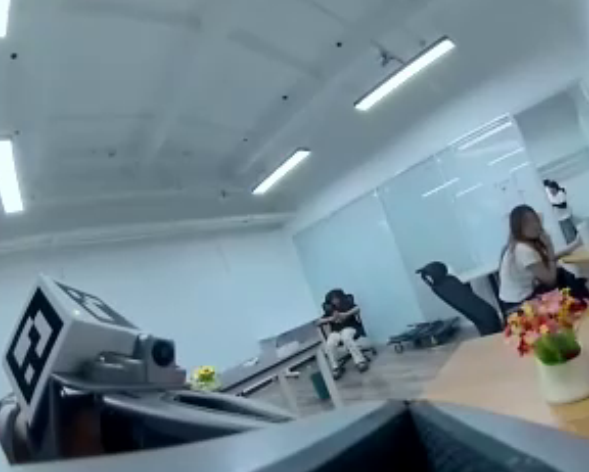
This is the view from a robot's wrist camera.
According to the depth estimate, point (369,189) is 4.12 meters from the camera.
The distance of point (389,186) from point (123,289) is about 3.73 meters.
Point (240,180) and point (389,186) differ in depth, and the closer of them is point (389,186).
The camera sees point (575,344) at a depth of 0.35 meters.
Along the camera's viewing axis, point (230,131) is 4.11 meters out.
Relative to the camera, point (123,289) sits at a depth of 4.09 meters.
